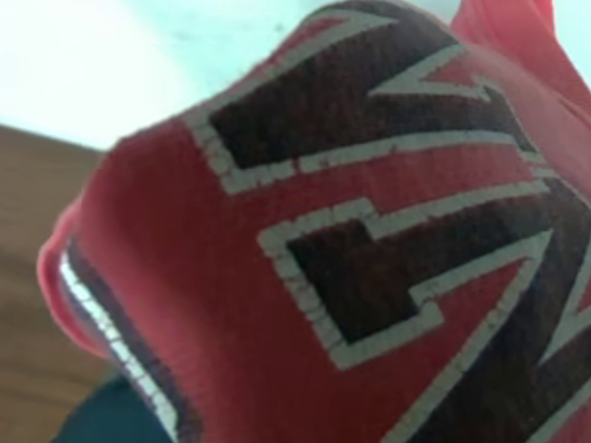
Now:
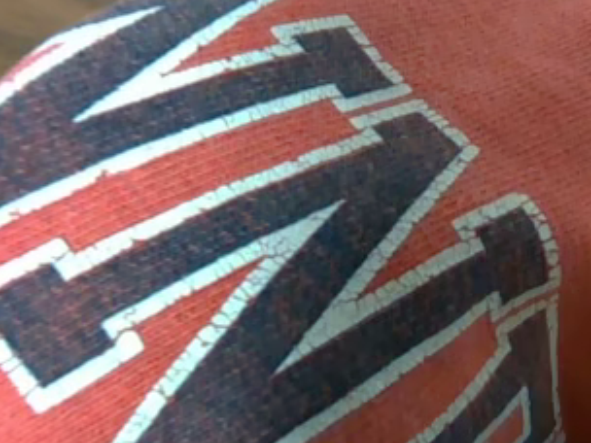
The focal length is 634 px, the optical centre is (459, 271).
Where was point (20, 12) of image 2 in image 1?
out of view
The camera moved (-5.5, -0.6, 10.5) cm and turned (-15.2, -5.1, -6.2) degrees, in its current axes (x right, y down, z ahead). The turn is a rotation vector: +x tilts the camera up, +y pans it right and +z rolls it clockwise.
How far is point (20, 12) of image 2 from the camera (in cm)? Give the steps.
Same point in image 1: out of view, so can't triangulate
Estimated depth ≈ 26.0 cm
